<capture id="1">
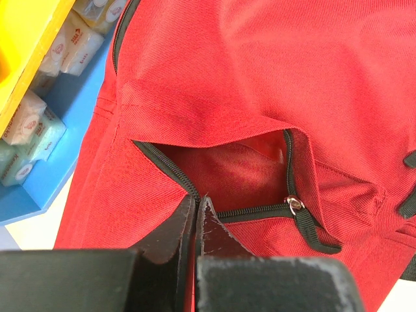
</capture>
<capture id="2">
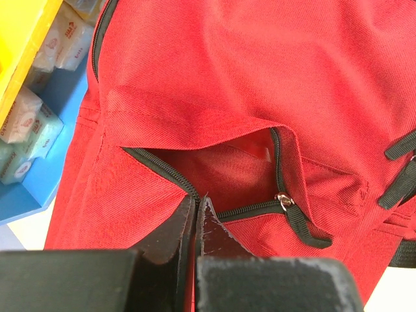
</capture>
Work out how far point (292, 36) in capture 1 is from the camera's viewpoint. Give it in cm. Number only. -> 21.0
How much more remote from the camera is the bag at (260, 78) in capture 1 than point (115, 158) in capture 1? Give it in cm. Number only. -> 4.2
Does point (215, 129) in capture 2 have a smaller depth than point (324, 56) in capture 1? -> Yep.
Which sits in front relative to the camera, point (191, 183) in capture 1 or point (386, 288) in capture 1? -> point (191, 183) in capture 1
